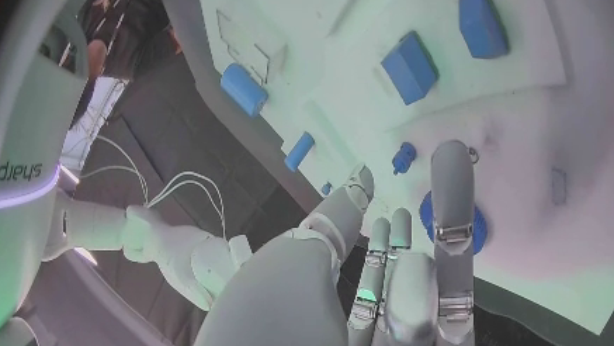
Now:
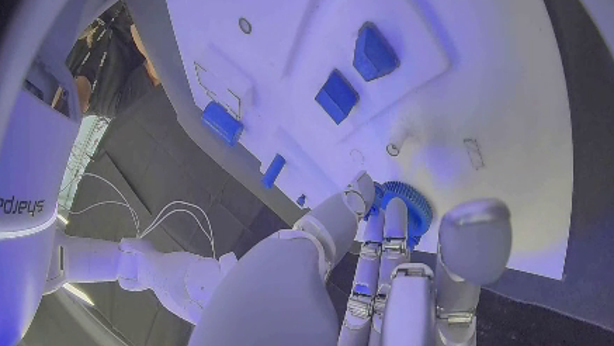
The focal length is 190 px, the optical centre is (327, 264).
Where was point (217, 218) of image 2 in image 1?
[229, 193]
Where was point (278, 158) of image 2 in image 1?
[307, 137]
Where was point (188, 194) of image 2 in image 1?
[202, 166]
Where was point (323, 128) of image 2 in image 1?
[375, 108]
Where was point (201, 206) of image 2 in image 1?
[214, 180]
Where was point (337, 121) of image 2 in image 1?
[408, 101]
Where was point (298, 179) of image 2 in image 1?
[327, 165]
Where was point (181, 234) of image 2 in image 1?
[192, 205]
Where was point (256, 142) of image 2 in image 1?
[280, 116]
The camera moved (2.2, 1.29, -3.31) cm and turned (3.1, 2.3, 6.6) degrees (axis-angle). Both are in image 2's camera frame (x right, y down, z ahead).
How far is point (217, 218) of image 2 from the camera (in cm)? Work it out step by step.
Match in image 1: (229, 193)
Lens distortion: too large to triangulate
Estimated depth ≈ 120.8 cm
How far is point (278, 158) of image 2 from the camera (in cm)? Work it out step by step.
Match in image 1: (307, 137)
Lens distortion: too large to triangulate
Estimated depth ≈ 24.1 cm
